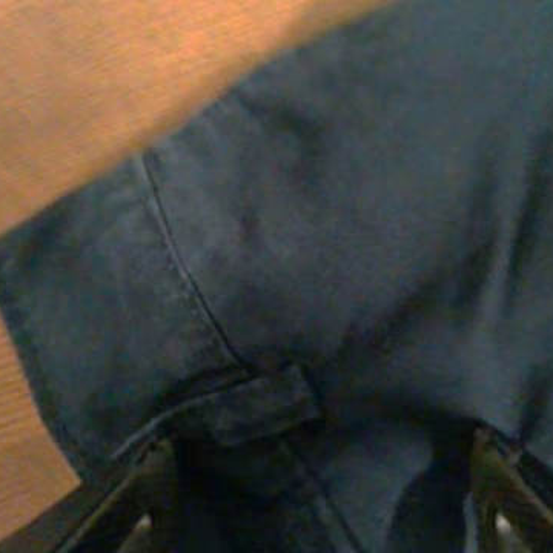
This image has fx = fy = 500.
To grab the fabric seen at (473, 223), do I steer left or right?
Right.
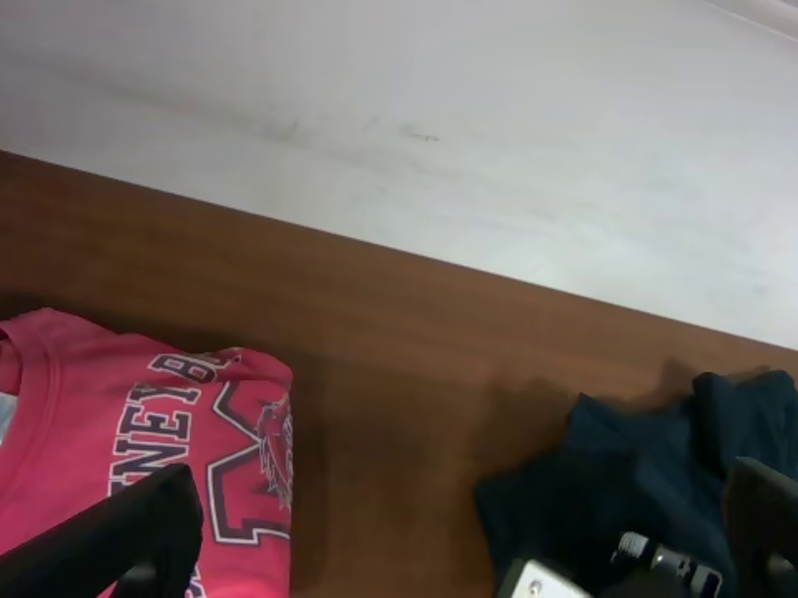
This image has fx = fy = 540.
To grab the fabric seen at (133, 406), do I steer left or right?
Left.
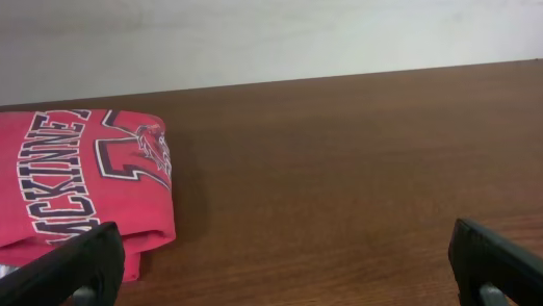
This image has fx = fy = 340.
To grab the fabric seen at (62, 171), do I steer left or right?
Left.
